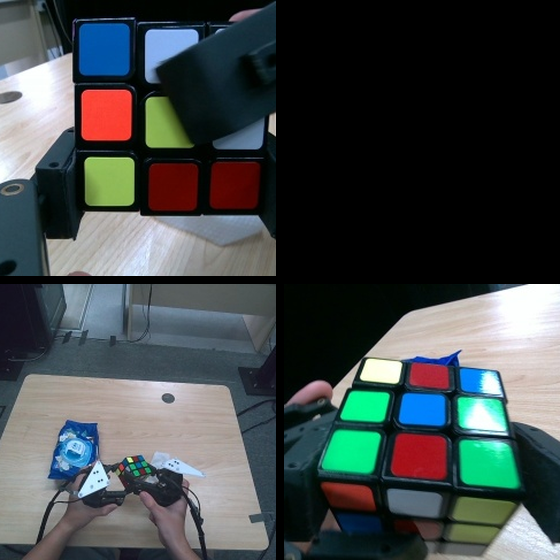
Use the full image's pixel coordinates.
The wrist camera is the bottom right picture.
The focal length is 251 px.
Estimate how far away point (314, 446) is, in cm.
7.5
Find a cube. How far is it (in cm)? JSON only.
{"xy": [420, 456], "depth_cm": 6.9}
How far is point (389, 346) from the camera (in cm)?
54.7
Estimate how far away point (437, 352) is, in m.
0.428
